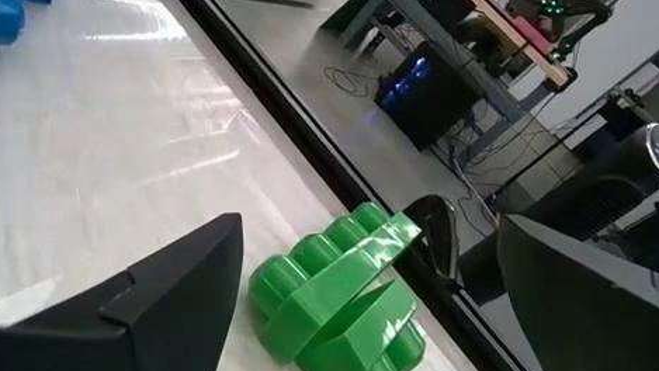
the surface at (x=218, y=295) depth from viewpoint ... 0.09 metres
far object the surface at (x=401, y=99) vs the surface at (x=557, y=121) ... the surface at (x=557, y=121)
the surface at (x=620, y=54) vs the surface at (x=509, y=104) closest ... the surface at (x=509, y=104)
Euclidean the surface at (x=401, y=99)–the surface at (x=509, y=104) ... 0.66 metres
